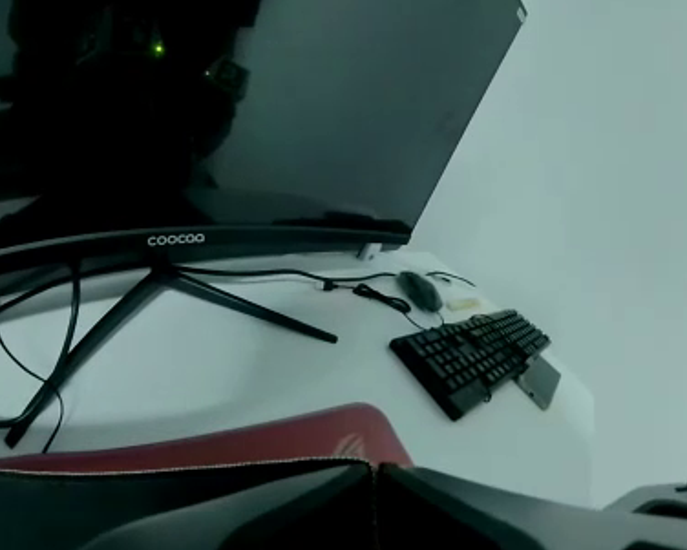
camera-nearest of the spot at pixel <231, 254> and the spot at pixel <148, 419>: spot at pixel <148, 419>
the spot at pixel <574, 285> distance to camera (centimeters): 54.7
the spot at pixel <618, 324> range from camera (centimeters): 47.4
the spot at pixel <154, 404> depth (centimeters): 18.8
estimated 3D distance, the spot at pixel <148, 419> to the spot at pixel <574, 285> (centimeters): 81.4
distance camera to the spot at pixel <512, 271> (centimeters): 65.2
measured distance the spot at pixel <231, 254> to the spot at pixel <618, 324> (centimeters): 82.5
